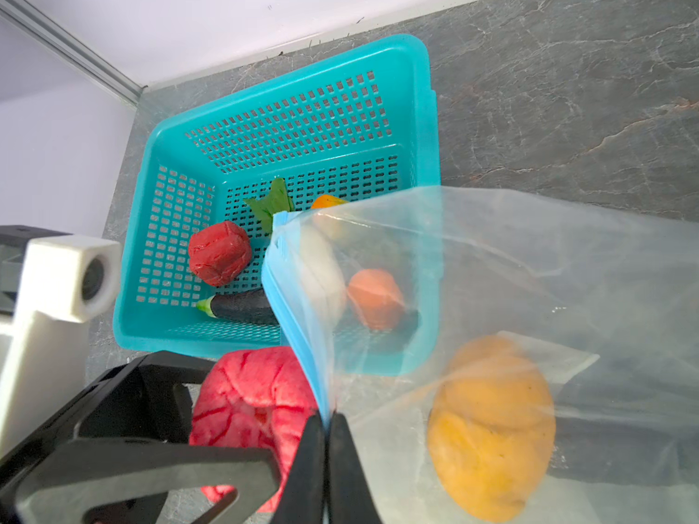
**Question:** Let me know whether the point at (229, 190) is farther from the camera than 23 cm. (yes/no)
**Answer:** Yes

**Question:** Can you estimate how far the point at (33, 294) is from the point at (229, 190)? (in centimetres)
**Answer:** approx 36.2 cm

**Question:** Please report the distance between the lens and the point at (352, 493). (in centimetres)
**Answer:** Looks like 6.5 cm.

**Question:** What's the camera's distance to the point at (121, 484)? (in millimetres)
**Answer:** Around 101 mm.

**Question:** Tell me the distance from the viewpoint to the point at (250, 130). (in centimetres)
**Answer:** The point at (250, 130) sits about 36.2 cm away.

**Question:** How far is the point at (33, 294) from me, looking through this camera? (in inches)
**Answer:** Somewhere near 4.3 in.

